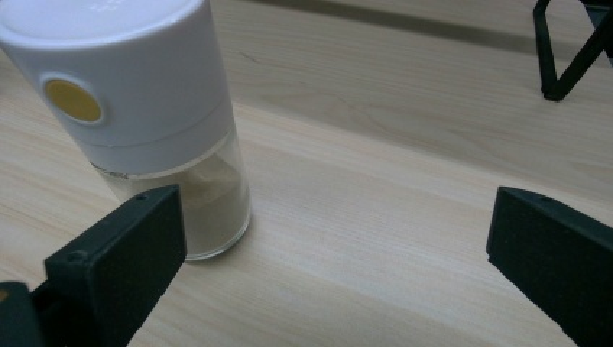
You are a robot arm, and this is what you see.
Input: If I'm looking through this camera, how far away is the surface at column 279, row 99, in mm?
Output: 327
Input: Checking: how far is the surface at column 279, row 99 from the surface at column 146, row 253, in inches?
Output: 10.7
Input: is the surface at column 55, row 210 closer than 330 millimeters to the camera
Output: Yep.
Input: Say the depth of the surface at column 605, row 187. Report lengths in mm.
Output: 255
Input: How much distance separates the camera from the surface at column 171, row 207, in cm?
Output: 8.3
